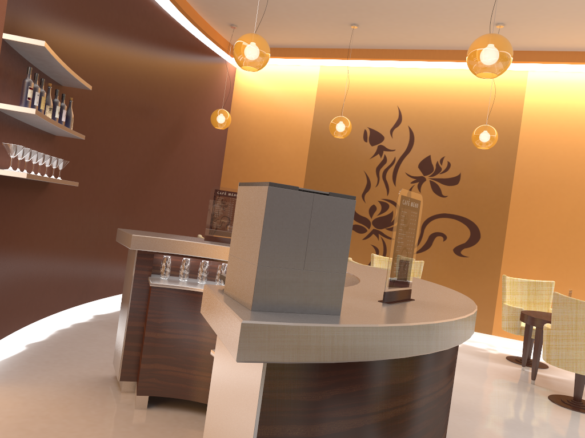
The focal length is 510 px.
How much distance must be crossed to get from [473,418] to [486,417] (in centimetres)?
14

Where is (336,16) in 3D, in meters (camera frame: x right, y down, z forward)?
(0.56, -2.60, 6.50)

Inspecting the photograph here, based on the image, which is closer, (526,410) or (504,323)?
(526,410)

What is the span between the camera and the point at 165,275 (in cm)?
344

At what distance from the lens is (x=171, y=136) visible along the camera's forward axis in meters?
7.15

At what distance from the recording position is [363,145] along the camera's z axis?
7917 millimetres

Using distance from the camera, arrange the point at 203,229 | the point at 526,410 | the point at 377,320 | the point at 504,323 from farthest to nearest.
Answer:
the point at 203,229 → the point at 504,323 → the point at 526,410 → the point at 377,320

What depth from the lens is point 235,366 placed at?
1.44 m

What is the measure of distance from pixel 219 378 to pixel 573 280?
21.8 feet

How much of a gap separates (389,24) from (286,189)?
5854 mm

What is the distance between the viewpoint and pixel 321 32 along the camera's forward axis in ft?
23.3

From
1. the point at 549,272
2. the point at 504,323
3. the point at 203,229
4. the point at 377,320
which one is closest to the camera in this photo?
the point at 377,320

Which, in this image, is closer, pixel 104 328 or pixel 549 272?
pixel 104 328

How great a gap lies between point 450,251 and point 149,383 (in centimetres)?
528

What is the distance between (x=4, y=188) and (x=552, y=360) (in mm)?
4775

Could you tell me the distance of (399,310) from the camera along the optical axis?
1671 mm

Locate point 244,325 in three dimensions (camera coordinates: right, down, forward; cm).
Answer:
(-11, 25, 119)

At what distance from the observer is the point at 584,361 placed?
4.38 m

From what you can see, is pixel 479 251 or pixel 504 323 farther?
pixel 479 251

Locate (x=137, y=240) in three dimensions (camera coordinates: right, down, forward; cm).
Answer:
(-104, 14, 340)

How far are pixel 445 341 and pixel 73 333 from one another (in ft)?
13.4

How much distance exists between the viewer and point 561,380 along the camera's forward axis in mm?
5512

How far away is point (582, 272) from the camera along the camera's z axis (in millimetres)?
6803
